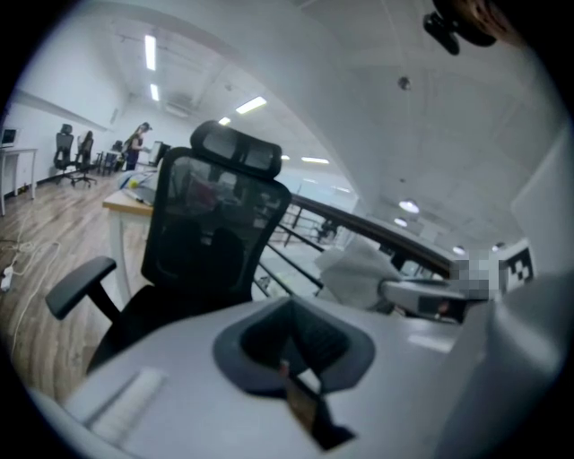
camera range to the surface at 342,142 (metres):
2.11
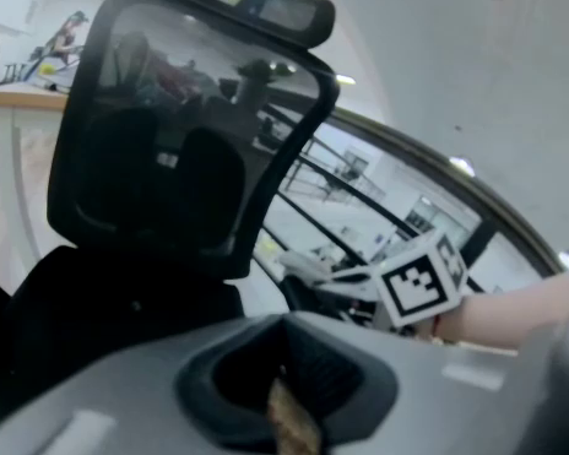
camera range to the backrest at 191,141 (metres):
0.28
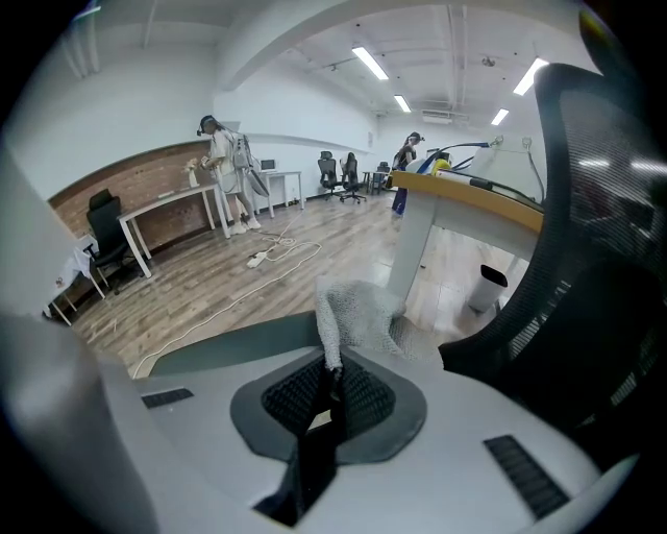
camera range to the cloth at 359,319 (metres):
0.12
